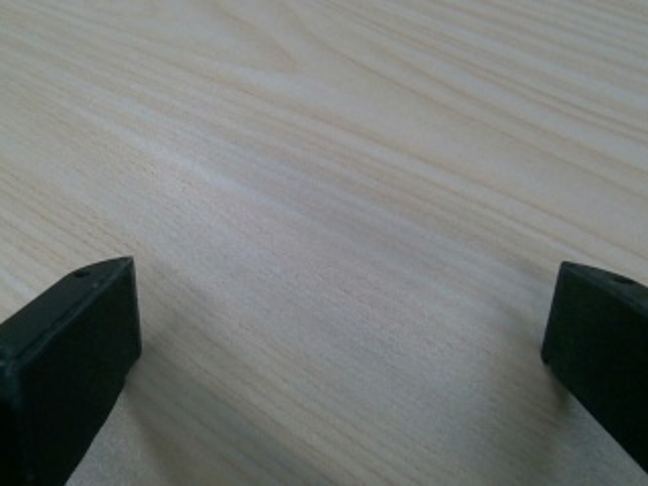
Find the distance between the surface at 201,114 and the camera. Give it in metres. About 0.130m
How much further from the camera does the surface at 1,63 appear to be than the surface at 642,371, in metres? About 0.068m
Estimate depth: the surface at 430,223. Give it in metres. About 0.117m
